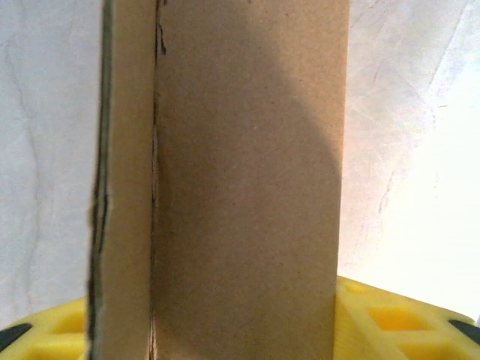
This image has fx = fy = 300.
Is moving up or moving down in the wrist cam view what aims the gripper at the box seen at (x=215, y=213)?
a) up
b) down
Answer:
a) up
To get my fingers lined up with the box seen at (x=215, y=213), which way and how far do I move sideways? Roughly is fine.
Answer:
6 mm to the left.
The box seen at (x=215, y=213) — depth?
a) 72 mm
b) 40 mm
Answer:
a) 72 mm
